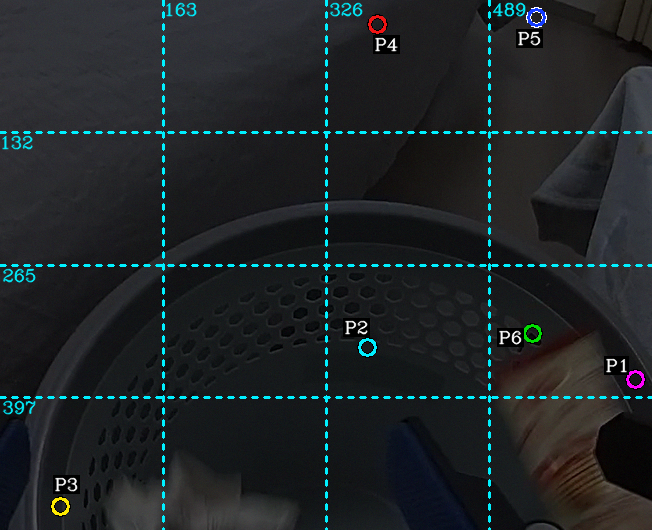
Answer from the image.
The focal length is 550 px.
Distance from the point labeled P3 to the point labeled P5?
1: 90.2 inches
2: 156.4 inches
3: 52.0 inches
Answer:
1
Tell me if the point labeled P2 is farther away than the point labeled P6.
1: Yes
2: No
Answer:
1
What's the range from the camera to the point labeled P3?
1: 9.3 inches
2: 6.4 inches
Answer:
2
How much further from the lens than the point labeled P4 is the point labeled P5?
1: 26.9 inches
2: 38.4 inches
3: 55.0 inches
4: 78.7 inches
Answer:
3
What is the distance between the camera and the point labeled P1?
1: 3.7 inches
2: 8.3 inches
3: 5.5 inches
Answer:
2
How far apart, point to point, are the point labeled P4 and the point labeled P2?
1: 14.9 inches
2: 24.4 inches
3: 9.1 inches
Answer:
1
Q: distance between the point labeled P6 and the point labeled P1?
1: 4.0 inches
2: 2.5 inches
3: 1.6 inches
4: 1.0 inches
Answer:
2
